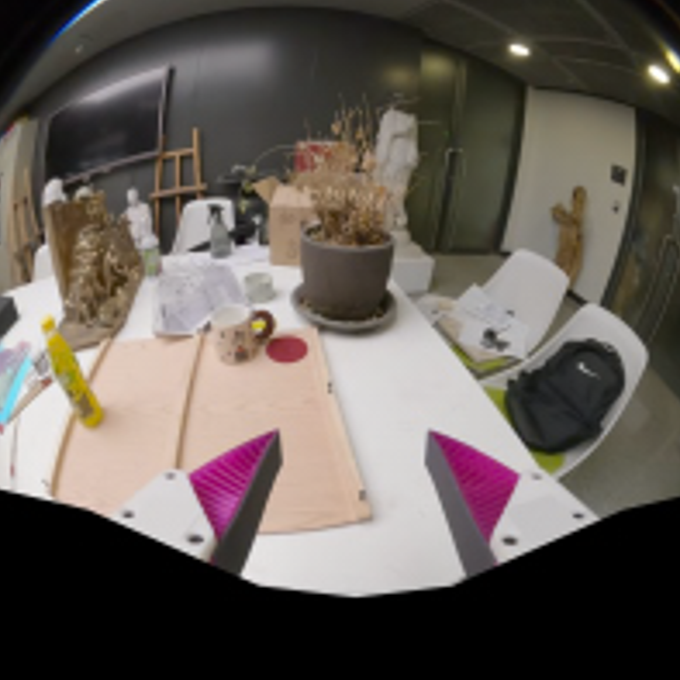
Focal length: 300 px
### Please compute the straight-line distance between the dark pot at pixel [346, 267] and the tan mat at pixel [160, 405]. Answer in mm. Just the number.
474

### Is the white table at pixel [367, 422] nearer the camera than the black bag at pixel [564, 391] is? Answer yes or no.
yes

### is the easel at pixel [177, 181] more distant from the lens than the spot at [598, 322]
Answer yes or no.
yes

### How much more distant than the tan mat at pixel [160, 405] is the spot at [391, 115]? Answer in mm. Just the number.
1379

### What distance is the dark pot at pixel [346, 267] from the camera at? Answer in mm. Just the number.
631

